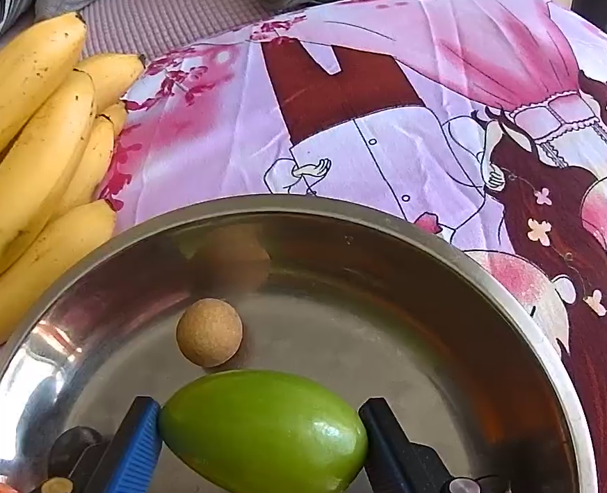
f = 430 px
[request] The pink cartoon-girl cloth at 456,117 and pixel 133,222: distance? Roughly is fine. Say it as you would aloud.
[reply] Nineteen centimetres.
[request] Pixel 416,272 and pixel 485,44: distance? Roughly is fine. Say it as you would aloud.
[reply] Twenty centimetres.
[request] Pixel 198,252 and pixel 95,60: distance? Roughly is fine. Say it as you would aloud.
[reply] Fourteen centimetres.
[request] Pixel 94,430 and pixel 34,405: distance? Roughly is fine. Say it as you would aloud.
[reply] Three centimetres.
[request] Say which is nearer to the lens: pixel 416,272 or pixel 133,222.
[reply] Pixel 416,272.
